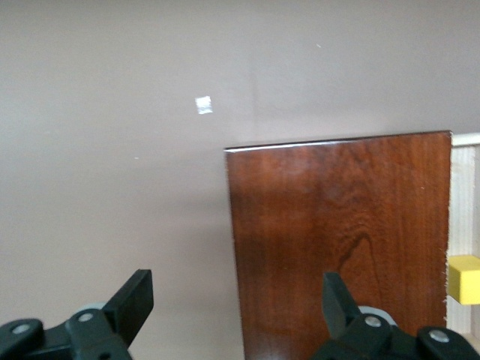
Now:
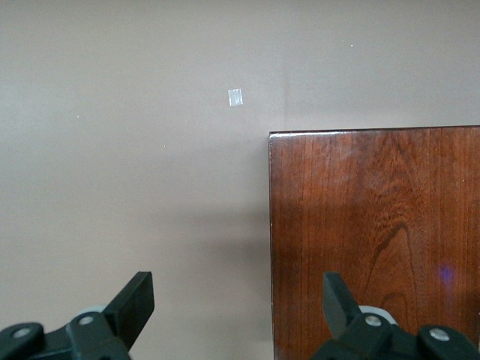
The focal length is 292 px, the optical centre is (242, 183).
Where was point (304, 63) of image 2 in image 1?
[272, 66]
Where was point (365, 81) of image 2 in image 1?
[334, 82]
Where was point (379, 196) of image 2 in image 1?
[339, 207]
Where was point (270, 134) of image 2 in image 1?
[225, 150]
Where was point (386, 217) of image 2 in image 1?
[348, 228]
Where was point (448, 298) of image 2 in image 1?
[413, 305]
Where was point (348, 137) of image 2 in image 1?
[304, 150]
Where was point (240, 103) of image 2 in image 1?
[209, 110]
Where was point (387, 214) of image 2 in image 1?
[348, 225]
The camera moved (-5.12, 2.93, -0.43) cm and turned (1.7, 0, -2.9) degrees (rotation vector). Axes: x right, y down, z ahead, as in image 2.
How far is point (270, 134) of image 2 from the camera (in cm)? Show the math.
Same point in image 1: (225, 150)
Lens distortion: small
Corrected for the turn = (225, 150) rotated by (-1.7, 0, 2.9) degrees = (227, 158)
Shift in x = 227 - 270 = -43 px
Pixels from centre = 227 - 242 = -15 px
Depth = (focal length · move right - pixels from centre · move ahead) / shift = (292 · (-5.12) - (-15) · (-0.43)) / (-43) = (-1495.04 - 6.45) / (-43) = -1501.49 / (-43) = 34.9 cm
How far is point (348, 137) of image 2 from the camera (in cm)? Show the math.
Same point in image 1: (304, 150)
Lens distortion: small
Corrected for the turn = (304, 150) rotated by (-1.7, 0, 2.9) degrees = (305, 162)
Shift in x = 305 - 348 = -43 px
Pixels from centre = 305 - 242 = 63 px
Depth = (focal length · move right - pixels from centre · move ahead) / shift = (292 · (-5.12) - 63 · (-0.43)) / (-43) = (-1495.04 - (-27.09)) / (-43) = -1467.95 / (-43) = 34.1 cm
